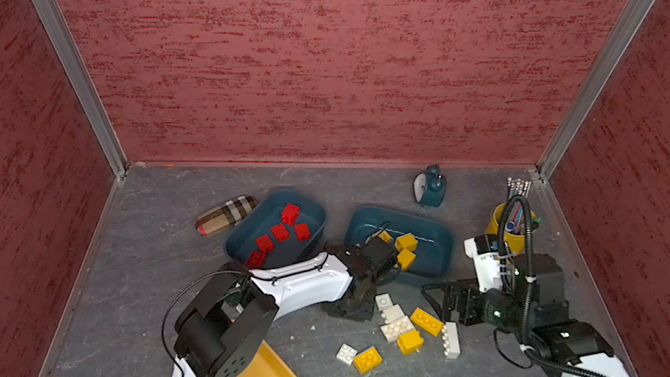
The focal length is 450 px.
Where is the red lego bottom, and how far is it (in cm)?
(290, 214), 111.0 cm
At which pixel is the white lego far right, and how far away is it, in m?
(450, 336), 0.905 m
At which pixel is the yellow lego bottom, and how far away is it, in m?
(366, 361), 0.888 m
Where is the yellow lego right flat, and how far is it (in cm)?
(435, 326), 94.1 cm
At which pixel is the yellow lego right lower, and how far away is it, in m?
(411, 342), 0.901 m
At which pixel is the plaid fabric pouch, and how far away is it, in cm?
(209, 222), 109.1 cm
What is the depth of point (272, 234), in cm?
108.7
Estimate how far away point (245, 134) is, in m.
1.203
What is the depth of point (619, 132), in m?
1.002
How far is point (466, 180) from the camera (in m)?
1.234
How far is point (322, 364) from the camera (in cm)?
89.0
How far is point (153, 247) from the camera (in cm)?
107.3
